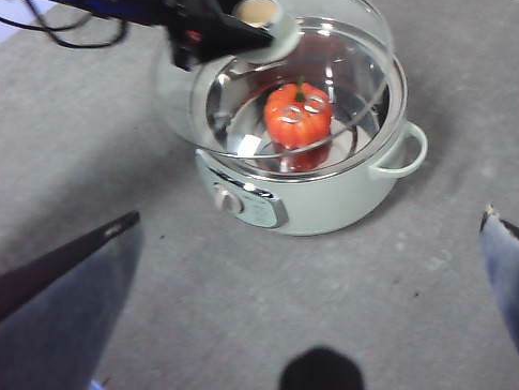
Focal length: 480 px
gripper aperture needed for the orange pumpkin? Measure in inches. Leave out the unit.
3.0
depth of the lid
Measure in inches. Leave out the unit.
22.5
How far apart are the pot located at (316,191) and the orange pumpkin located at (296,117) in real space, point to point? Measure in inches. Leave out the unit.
4.0
